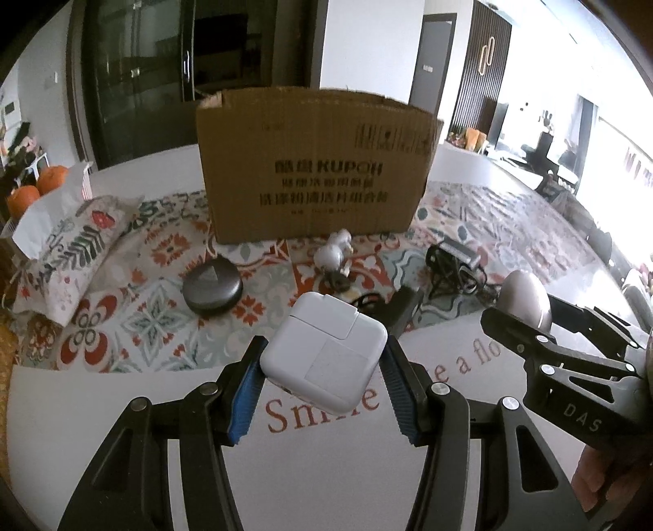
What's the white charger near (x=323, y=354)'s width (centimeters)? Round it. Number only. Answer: 4
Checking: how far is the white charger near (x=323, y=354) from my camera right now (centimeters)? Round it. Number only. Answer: 10
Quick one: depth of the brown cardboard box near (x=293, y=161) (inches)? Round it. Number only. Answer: 8
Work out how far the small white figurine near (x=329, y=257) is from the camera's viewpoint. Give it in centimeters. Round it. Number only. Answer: 23
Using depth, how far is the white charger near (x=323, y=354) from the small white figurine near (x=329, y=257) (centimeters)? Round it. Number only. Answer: 14
